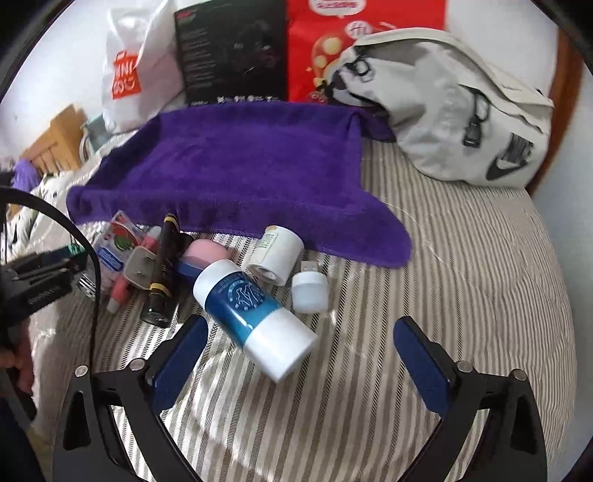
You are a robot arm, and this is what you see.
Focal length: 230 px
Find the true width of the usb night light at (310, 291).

2.4 centimetres

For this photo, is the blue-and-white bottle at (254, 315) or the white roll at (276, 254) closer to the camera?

The blue-and-white bottle

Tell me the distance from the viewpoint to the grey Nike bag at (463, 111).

15.5 centimetres

